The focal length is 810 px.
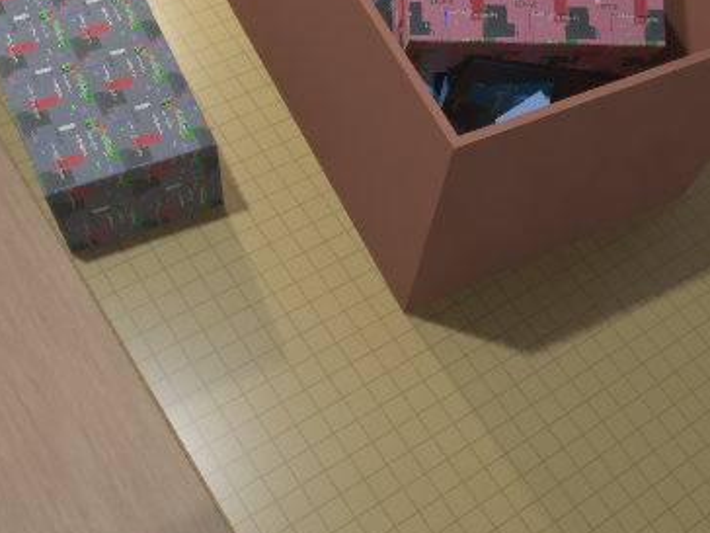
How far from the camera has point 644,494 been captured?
607mm

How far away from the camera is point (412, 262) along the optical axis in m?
0.61

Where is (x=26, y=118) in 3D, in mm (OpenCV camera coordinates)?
(-242, -108, 630)

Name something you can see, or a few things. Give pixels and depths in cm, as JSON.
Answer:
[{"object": "box", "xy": [92, 88], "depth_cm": 64.9}]

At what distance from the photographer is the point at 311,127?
2.356ft

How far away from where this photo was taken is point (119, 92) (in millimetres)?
649

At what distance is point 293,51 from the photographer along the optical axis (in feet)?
2.25

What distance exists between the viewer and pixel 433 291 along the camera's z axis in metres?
0.66

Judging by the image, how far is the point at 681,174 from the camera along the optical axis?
0.70 meters

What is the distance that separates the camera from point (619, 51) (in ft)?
1.86
